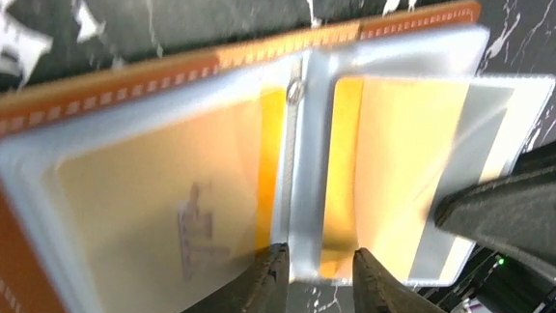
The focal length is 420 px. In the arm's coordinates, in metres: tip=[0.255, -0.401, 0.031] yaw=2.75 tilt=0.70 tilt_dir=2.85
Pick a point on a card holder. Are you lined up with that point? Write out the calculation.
Card holder: at (164, 70)
Going straight down, the gripper lands at: (317, 253)
Error right in the image ≈ -0.031 m
Error up in the image ≈ 0.078 m
Image right, in the arm's axes = (cos(yaw), sin(yaw)) = (cos(2.75), sin(2.75)) = (-0.924, 0.382)
Image up, in the arm's axes = (-sin(yaw), cos(yaw)) = (-0.382, -0.924)
Move = error right * image right + error up * image up = -0.031 * (-0.924, 0.382) + 0.078 * (-0.382, -0.924) = (-0.001, -0.084) m
New position = tip + move = (0.255, -0.401) + (-0.001, -0.084) = (0.254, -0.485) m
Length of the move = sqrt((-0.001)^2 + (-0.084)^2) = 0.084 m
Lined up (within 0.02 m)? 0.084 >= 0.02, so no
